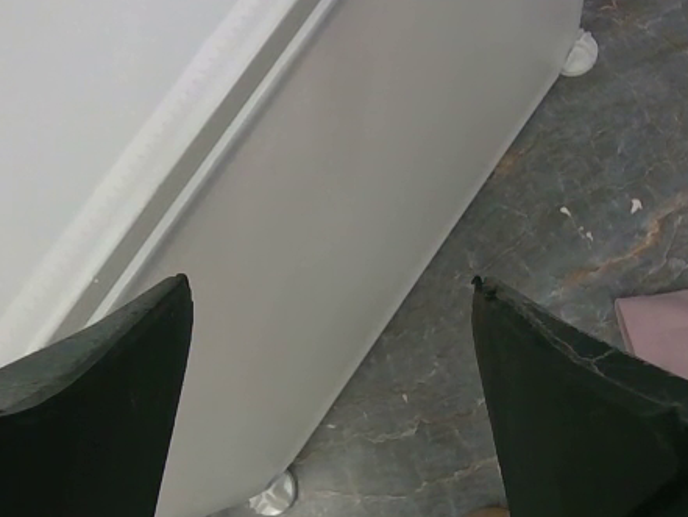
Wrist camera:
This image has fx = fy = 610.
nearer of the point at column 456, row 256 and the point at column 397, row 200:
The point at column 397, row 200.
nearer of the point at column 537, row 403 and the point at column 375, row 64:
The point at column 537, row 403.
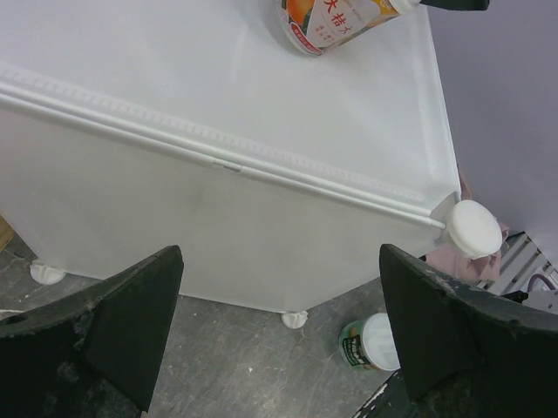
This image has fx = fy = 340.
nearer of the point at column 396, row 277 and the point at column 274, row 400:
The point at column 396, row 277.
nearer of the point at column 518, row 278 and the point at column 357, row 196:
The point at column 357, row 196.
